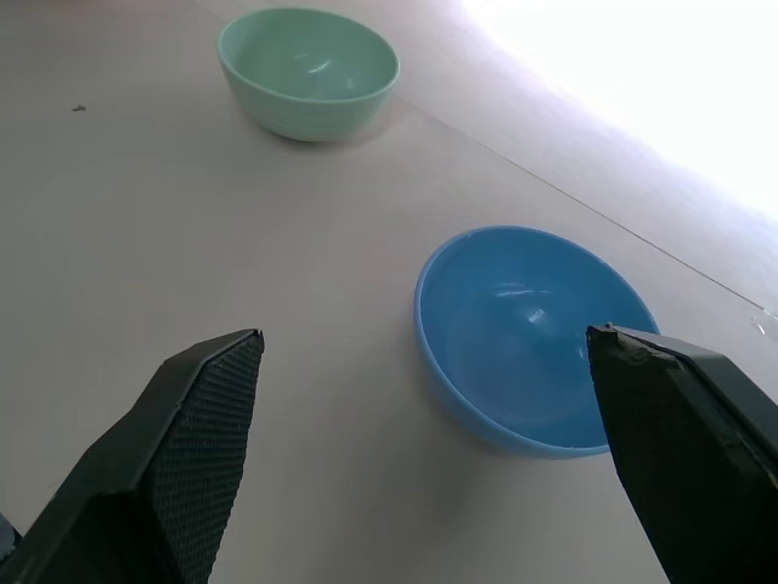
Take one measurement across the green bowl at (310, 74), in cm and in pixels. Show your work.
Actual size ~ 12.6 cm
Edge pixels: (225, 74), (398, 74)
Size in the image = 398 - 225 = 173 px
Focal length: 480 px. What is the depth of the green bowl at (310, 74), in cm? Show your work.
Distance = focal length * actual size / size in the image = 480 * 12.6 / 173 = 35.0 cm
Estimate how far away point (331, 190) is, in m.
0.34
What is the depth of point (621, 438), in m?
0.09
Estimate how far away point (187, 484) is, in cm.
6.6
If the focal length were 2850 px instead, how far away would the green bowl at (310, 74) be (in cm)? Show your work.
Distance = focal length * actual size / size in the image = 2850 * 12.6 / 173 = 207.6 cm
